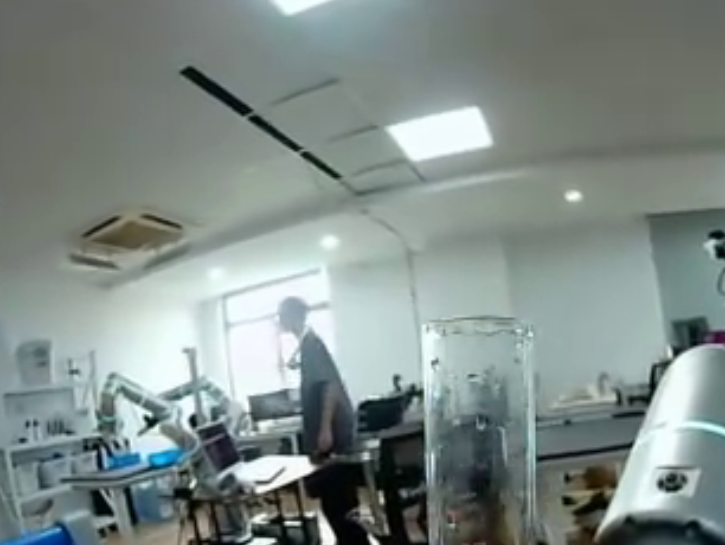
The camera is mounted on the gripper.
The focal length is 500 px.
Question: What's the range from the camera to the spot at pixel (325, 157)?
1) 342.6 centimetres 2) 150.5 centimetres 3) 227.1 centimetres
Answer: 1

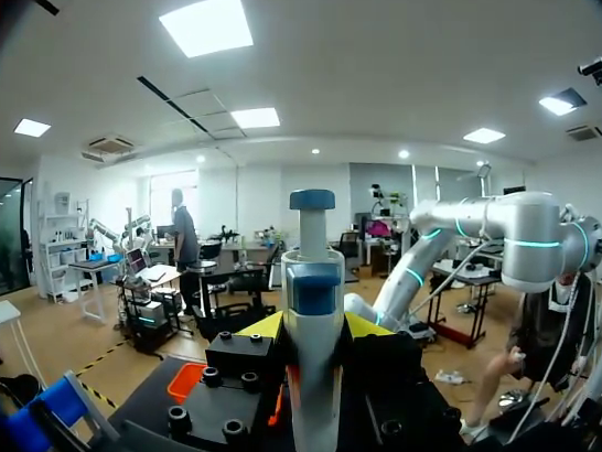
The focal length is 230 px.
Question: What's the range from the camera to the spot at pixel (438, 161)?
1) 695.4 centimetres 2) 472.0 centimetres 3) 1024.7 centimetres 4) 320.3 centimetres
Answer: 2

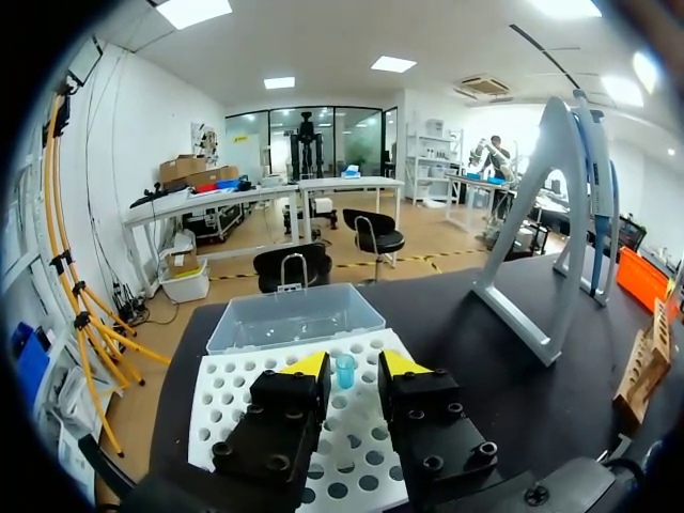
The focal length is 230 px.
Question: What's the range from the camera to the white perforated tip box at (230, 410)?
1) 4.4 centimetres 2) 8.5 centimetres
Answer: 2

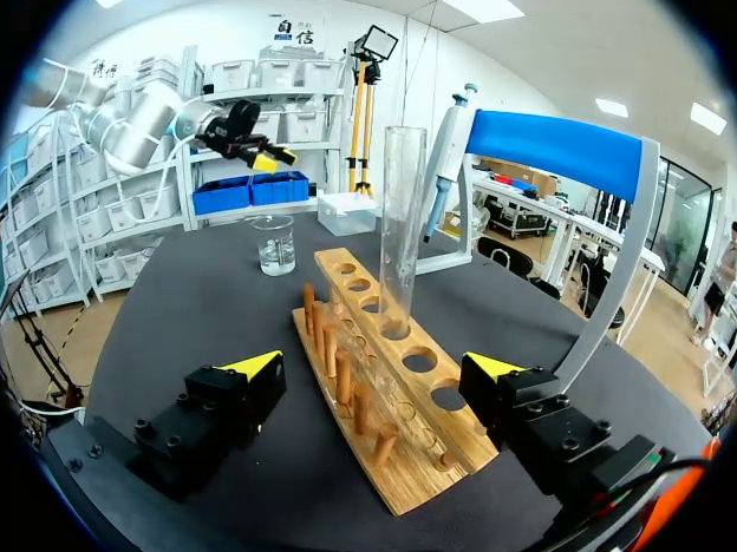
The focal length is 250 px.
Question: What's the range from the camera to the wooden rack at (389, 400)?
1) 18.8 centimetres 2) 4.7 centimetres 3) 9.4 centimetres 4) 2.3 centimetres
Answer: 1

